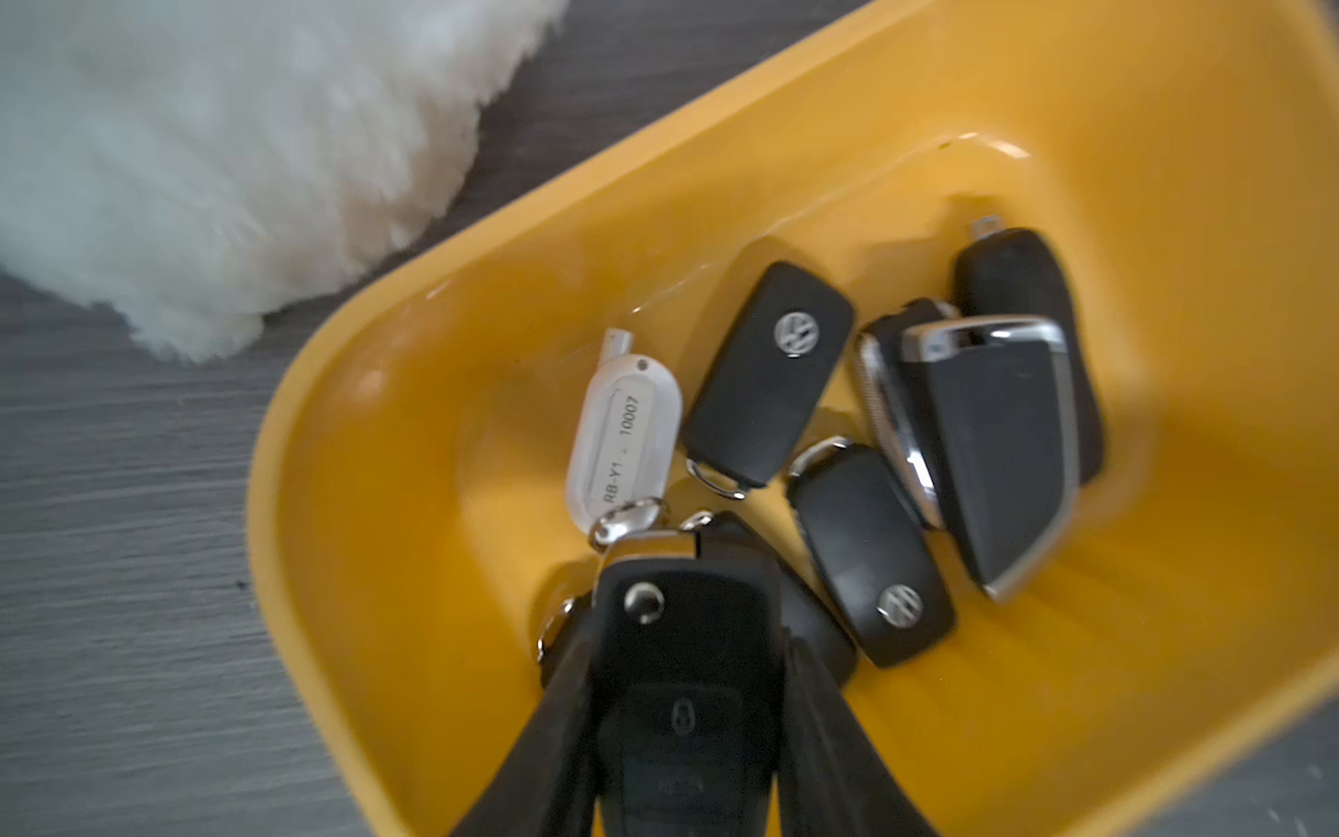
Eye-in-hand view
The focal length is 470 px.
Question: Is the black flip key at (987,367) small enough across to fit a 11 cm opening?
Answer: yes

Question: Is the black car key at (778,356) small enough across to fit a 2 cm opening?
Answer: no

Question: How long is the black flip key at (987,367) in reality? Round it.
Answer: 7 cm

